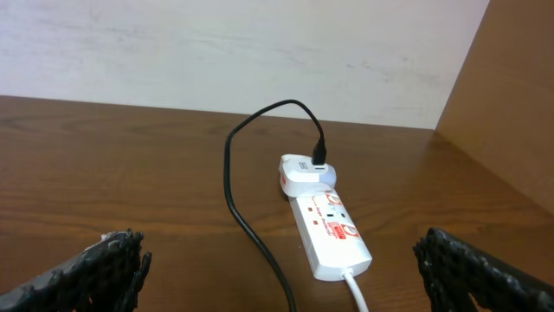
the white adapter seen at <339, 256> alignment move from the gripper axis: right: 7 cm, then down: 14 cm
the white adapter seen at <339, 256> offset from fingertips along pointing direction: 14 cm
